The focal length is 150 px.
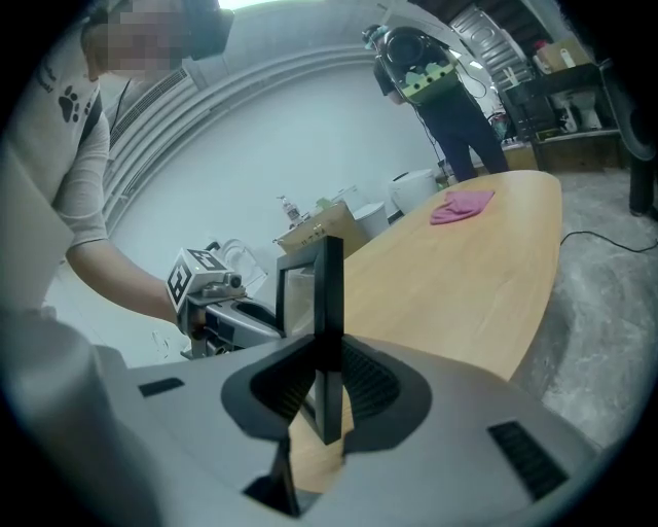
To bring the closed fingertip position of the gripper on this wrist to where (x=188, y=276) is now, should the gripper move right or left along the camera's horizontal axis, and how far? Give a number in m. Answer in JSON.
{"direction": "left", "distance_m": 0.174}

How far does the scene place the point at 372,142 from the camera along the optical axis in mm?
1704

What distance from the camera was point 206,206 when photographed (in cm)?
149.1

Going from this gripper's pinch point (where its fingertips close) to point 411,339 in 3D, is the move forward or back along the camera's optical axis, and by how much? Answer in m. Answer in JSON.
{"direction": "forward", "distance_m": 0.061}

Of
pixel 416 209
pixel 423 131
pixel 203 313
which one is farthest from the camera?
pixel 423 131

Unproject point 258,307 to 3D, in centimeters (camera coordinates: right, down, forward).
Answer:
(-10.3, 6.6, 21.3)

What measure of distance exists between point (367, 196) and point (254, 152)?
1.46 meters

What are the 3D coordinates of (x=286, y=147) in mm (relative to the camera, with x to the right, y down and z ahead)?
(-490, -1330, 1532)

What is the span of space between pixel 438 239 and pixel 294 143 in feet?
6.33

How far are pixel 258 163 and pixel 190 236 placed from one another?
3.928ft

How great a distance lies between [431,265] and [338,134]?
82.14 inches

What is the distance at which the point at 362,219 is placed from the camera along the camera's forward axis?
4.361 feet

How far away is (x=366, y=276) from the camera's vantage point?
1.184 ft

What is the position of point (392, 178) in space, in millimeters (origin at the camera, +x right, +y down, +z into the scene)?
(853, -1128, 1858)

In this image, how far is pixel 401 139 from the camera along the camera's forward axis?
1767 millimetres

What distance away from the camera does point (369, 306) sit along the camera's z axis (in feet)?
0.88

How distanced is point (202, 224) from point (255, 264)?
0.88m

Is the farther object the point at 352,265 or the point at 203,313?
the point at 352,265

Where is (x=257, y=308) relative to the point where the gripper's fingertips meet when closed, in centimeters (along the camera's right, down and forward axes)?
(-9.8, 1.4, 10.6)

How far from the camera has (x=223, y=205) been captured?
5.043ft

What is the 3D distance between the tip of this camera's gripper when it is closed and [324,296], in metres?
0.03

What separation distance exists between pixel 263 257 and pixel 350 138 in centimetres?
182.5

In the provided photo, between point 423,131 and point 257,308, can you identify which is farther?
point 423,131

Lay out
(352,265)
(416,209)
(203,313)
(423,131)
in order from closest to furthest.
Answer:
(203,313) < (352,265) < (416,209) < (423,131)

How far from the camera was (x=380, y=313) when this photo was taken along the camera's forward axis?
0.24m

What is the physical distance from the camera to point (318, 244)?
10.6cm

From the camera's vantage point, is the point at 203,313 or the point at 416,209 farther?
the point at 416,209
